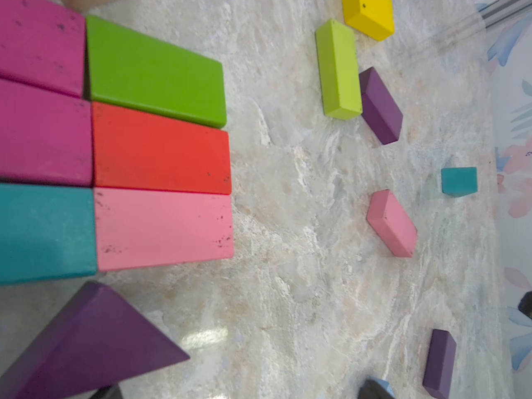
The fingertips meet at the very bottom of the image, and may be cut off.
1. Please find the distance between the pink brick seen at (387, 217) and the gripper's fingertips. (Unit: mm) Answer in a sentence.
Right now, the pink brick seen at (387, 217) is 189 mm from the gripper tips.
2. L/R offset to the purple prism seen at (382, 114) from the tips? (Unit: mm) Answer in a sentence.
Seen from the wrist camera, the purple prism seen at (382, 114) is offset from the fingertips by 119 mm right.
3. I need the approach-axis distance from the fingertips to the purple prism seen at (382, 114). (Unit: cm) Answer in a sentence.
Along the tool axis, the purple prism seen at (382, 114) sits beyond the tool tip by 19.1 cm.
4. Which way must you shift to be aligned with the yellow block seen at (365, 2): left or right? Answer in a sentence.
Relative to the end effector, the yellow block seen at (365, 2) falls on the right.
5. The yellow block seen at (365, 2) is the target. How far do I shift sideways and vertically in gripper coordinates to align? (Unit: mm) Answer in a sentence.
To line the gripper up with the yellow block seen at (365, 2) in its own frame, it should move 102 mm right and 144 mm up.
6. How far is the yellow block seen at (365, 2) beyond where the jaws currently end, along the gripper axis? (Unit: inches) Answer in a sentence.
For the fingertips to be even with the yellow block seen at (365, 2), the arm must advance 8.8 in.
